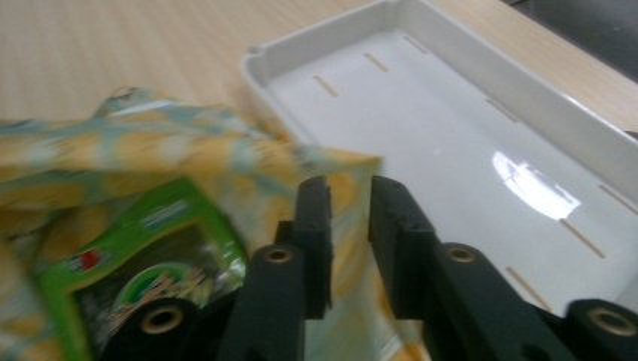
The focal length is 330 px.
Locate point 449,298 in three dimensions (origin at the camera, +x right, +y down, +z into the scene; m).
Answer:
(0.024, 0.022, 0.060)

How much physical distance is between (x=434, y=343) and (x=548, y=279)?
0.21 metres

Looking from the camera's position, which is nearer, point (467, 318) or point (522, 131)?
point (467, 318)

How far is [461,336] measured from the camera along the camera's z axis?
0.05 m

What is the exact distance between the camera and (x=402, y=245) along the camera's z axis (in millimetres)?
75

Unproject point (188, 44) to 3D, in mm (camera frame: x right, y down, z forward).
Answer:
(-141, -148, 354)

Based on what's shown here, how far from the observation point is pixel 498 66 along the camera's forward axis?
29.8 cm

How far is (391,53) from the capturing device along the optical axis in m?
0.35

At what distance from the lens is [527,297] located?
8.54 inches

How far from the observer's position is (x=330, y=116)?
0.30m

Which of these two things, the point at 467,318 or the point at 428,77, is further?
the point at 428,77

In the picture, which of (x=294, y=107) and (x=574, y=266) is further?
(x=294, y=107)

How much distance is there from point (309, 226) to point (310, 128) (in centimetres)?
22.0

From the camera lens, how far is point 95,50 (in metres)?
0.34

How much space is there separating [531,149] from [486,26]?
0.618ft

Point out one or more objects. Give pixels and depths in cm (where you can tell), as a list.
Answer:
- packet (142, 263)
- white tray (452, 128): 29.4 cm

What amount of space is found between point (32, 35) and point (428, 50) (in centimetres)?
43.1

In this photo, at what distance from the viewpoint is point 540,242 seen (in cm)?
23.8
